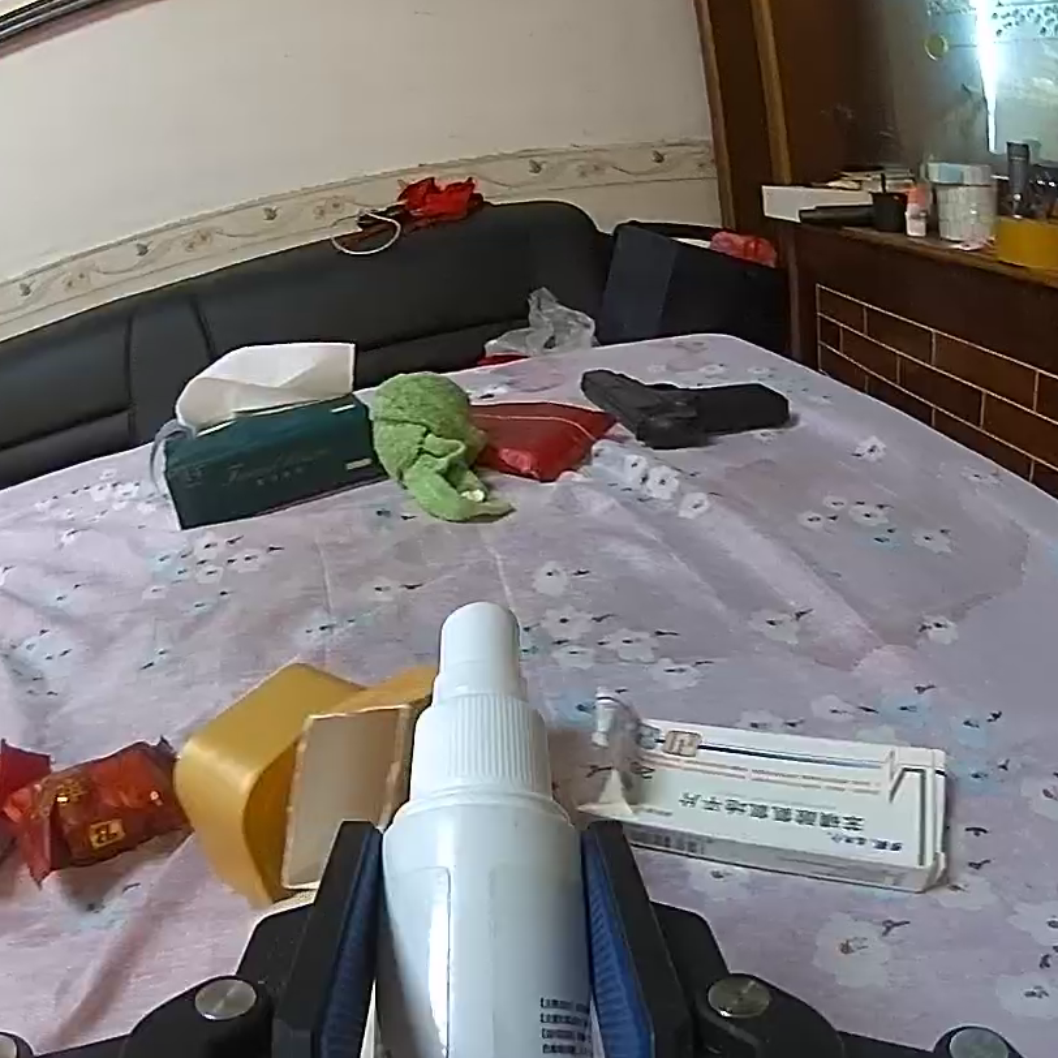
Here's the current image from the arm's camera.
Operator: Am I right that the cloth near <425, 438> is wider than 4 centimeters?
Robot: Yes
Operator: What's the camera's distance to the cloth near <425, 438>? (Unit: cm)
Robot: Approximately 49.1 centimeters
